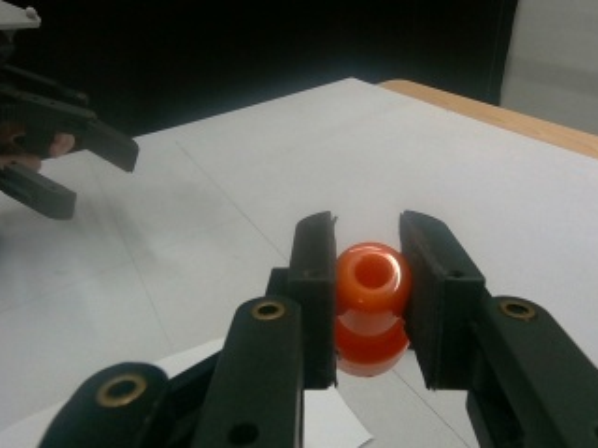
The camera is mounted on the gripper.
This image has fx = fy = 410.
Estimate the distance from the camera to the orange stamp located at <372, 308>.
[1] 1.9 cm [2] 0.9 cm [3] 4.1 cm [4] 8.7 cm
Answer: 4
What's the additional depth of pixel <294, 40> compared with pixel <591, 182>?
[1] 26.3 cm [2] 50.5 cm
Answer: 2
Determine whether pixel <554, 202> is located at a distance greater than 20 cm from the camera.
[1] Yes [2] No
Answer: 1
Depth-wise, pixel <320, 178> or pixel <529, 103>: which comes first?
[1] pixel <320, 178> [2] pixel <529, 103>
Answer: 1
